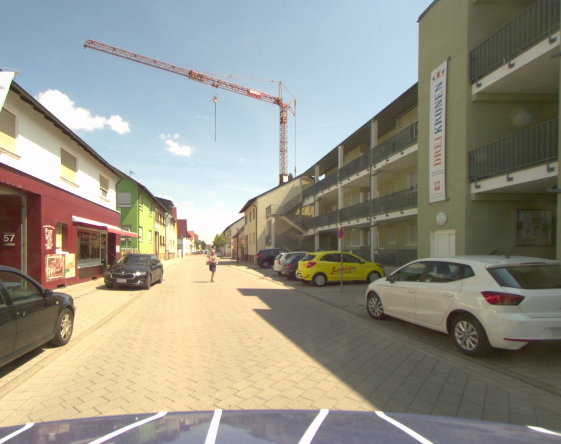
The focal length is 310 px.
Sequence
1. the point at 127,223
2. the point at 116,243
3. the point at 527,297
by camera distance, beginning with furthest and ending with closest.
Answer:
the point at 127,223 → the point at 116,243 → the point at 527,297

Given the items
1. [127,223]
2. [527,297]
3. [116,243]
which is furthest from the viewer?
[127,223]

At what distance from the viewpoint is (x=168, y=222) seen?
49.4 metres

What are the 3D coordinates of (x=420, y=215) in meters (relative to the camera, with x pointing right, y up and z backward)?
(5.01, 0.17, -13.12)

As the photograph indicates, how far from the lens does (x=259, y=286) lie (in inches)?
585

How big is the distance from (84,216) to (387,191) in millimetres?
19252

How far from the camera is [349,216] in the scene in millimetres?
23450

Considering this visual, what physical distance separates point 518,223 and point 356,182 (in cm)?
1279

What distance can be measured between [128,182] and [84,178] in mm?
12122

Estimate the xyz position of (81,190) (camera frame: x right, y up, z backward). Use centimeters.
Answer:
(-955, 157, -1365)

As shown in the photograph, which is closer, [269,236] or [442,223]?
[442,223]

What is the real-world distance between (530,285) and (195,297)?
28.8 feet

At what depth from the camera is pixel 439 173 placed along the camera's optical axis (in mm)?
12266

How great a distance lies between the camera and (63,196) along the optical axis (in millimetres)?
11441

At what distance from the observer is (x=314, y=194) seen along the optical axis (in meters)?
30.7

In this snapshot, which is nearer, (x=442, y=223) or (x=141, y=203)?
(x=442, y=223)

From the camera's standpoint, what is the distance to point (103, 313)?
747 centimetres

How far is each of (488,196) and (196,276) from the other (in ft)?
47.5

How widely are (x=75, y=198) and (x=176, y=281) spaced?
663 centimetres

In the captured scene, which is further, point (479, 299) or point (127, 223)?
point (127, 223)

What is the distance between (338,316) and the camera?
8.43 m

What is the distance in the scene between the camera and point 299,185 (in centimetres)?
3576

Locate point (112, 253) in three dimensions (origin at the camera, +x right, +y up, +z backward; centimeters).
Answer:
(-1060, -193, -1791)
